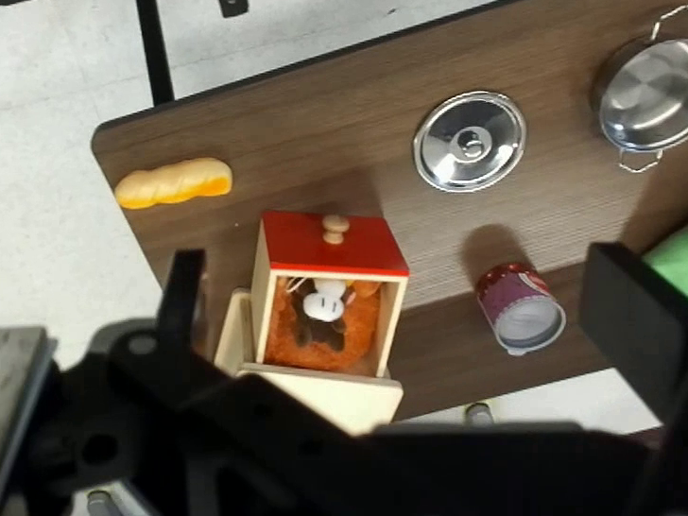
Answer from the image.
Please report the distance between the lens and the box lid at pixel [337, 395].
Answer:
60.9 cm
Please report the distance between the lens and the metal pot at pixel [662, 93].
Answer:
56.5 cm
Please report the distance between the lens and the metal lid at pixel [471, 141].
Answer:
60.0 cm
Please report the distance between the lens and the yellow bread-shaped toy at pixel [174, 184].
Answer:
59.3 cm
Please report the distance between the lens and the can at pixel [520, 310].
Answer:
61.9 cm
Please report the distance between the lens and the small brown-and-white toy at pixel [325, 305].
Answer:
60.5 cm
